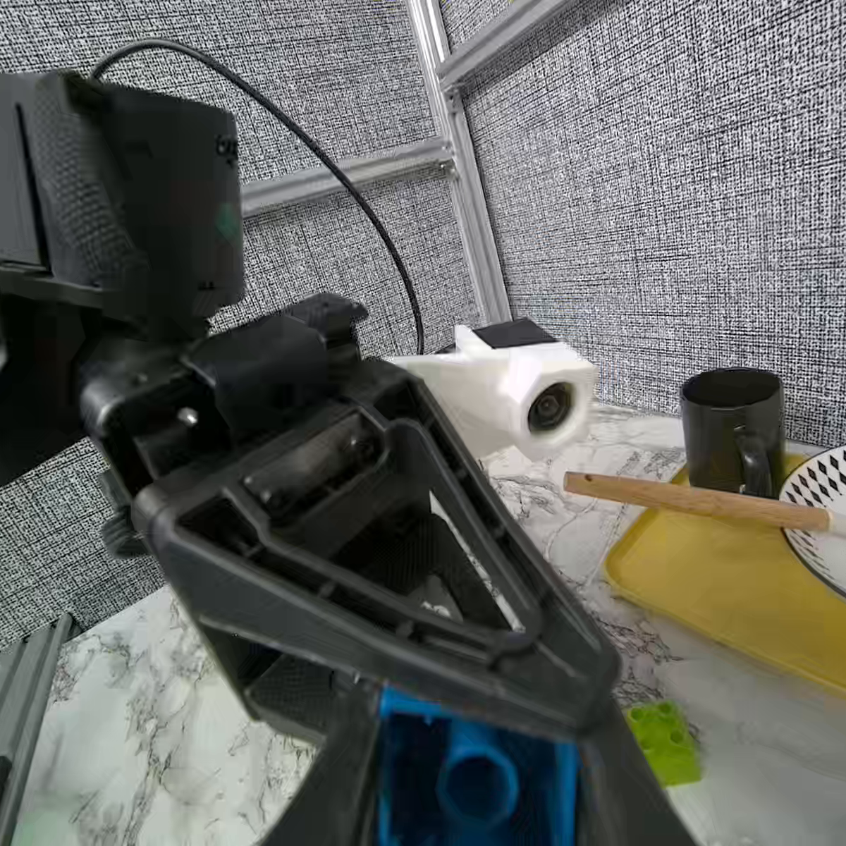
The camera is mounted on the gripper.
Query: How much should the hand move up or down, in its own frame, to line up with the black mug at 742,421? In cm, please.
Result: 9.5 cm down.
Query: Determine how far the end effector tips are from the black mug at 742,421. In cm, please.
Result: 37.7 cm.
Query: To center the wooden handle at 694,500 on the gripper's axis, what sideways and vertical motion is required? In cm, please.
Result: 15.4 cm to the right, then 11.1 cm down.
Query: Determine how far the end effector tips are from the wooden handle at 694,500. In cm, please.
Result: 28.0 cm.
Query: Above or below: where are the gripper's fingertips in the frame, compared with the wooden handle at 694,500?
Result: Below.
